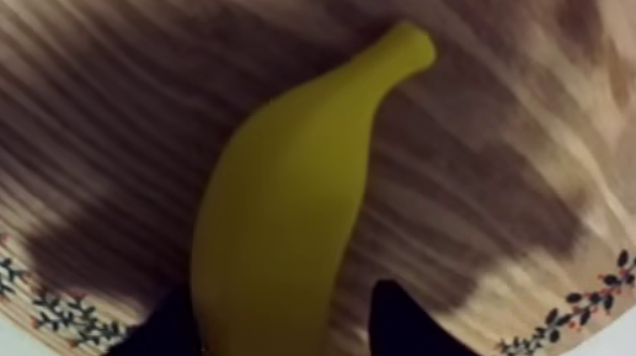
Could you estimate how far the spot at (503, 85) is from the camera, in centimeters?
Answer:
11.1 cm
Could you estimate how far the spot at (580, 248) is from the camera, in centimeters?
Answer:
13.7 cm
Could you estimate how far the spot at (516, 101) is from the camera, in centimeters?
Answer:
11.3 cm
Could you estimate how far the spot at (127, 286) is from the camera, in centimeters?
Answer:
12.3 cm
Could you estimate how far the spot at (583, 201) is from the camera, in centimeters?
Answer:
12.9 cm
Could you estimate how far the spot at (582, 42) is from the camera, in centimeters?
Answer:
10.6 cm
